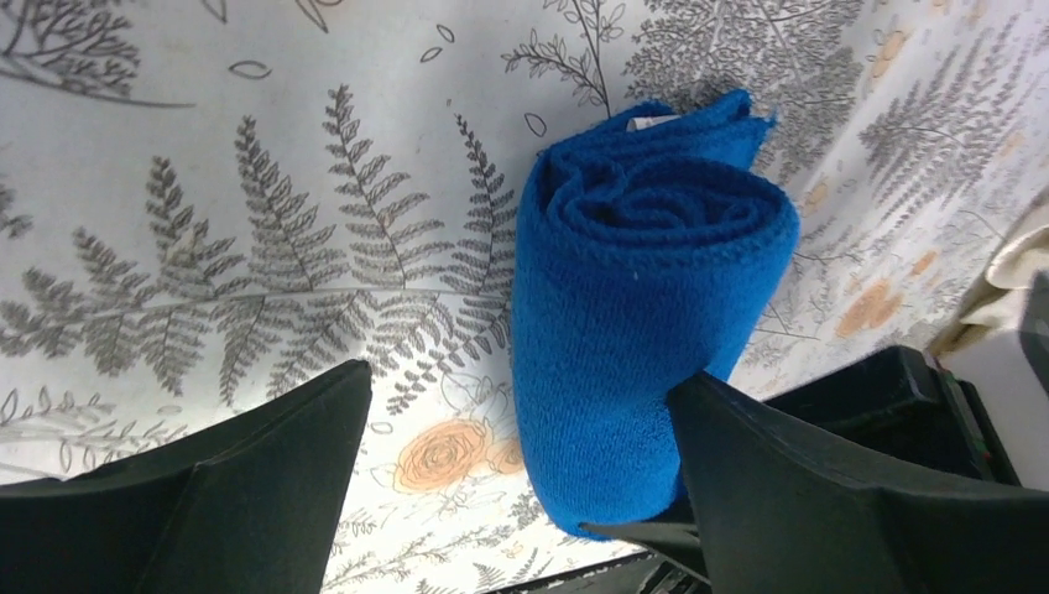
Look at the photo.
Looking at the picture, what's the actual width of the blue towel? Tell me briefly. -> About 6.2 cm.
How long is the blue towel? Tell me briefly. -> around 13.6 cm
What depth would a depth sensor at the camera report for the blue towel? Answer in a sentence. -> It's about 12.0 cm away.
